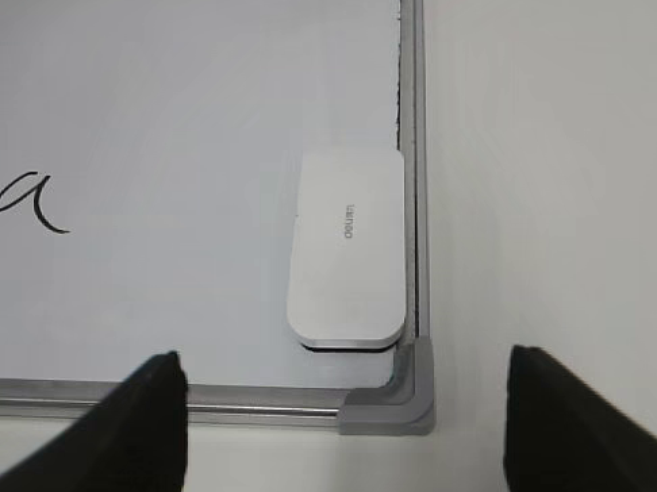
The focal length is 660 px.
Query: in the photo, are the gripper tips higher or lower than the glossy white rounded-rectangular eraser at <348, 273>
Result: lower
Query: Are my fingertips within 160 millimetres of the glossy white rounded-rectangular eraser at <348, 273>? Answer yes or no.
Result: no
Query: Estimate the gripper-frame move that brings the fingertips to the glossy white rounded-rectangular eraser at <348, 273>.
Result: right by 7 millimetres, down by 96 millimetres and forward by 247 millimetres
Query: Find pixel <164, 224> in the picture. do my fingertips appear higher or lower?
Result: lower
